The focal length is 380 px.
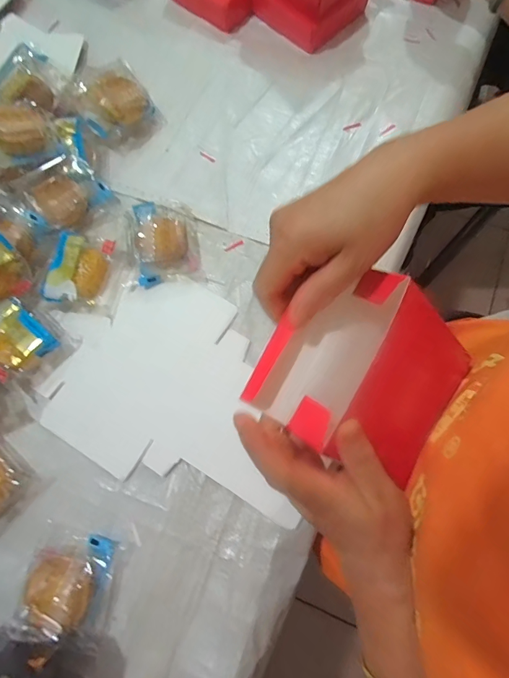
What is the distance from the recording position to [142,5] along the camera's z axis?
633 millimetres

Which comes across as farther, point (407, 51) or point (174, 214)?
point (407, 51)

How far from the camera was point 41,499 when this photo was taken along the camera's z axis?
16.63 inches

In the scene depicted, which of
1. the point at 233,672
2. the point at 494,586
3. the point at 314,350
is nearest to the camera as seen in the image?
the point at 494,586

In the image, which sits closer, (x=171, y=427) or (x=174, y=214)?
(x=171, y=427)

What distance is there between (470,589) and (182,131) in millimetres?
604

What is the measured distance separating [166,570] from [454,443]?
0.324 meters

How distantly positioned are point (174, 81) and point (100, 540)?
2.084 feet

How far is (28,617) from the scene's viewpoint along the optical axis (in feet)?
1.197

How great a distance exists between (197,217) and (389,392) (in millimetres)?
343

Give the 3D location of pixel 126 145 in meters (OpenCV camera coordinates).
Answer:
(-0.185, -0.280, 0.554)

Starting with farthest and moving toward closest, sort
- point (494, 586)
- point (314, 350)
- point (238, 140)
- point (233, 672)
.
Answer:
point (238, 140)
point (233, 672)
point (314, 350)
point (494, 586)

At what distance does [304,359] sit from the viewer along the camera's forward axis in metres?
0.279

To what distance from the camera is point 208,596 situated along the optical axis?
15.55 inches

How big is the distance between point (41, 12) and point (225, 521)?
81.5 centimetres

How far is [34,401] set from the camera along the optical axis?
45.6 centimetres

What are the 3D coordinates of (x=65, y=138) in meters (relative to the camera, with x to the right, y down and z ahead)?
(-0.250, -0.265, 0.507)

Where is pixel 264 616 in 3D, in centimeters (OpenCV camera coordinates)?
(1.0, 27.9, 38.5)

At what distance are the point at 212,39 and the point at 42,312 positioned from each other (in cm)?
49.7

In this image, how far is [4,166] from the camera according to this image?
0.466m

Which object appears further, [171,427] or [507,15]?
[507,15]

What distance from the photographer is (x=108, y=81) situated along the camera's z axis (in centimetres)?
50.5

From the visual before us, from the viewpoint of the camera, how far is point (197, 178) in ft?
1.759
